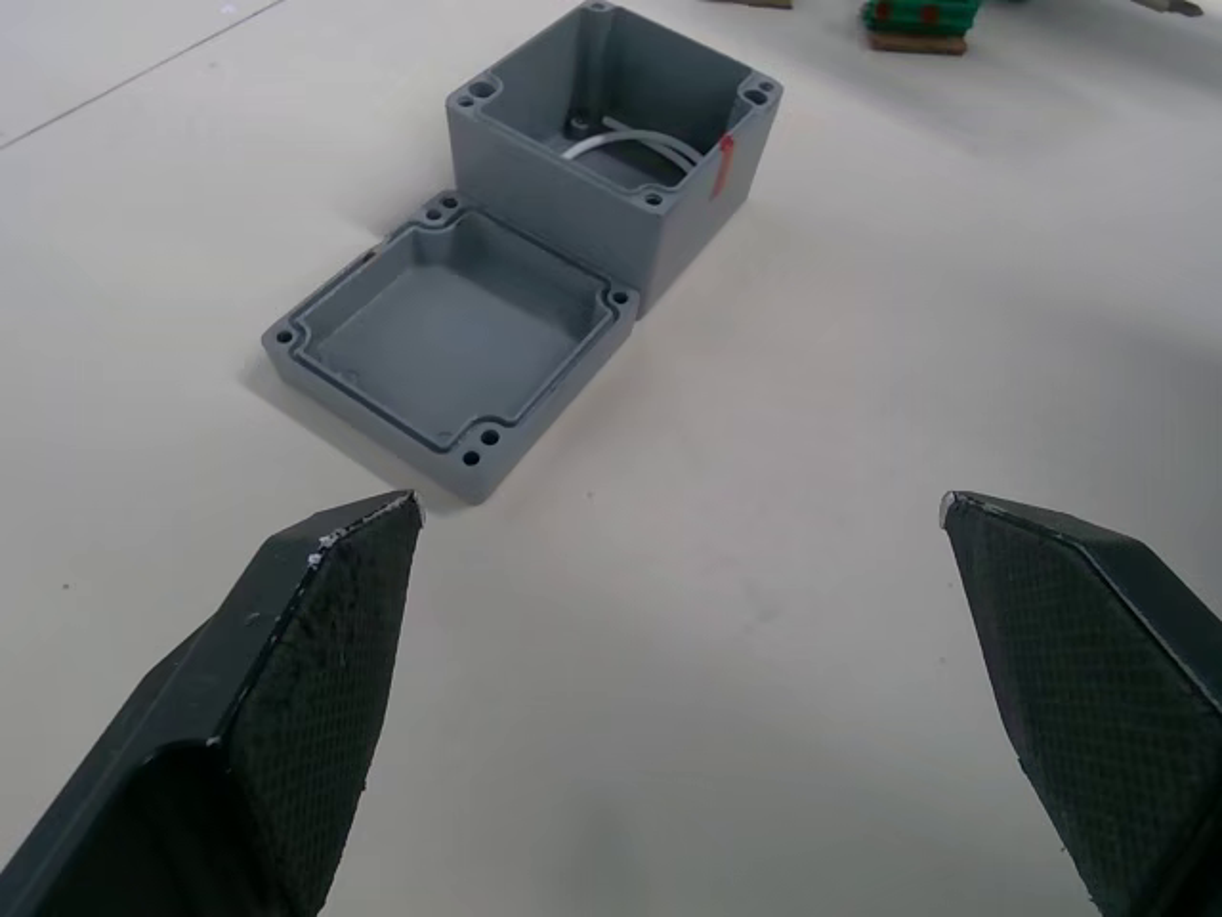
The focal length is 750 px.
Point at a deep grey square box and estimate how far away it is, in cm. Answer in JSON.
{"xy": [621, 209], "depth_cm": 19.9}
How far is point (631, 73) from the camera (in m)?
0.252
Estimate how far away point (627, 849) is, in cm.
14.5
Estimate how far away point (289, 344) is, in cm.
19.6
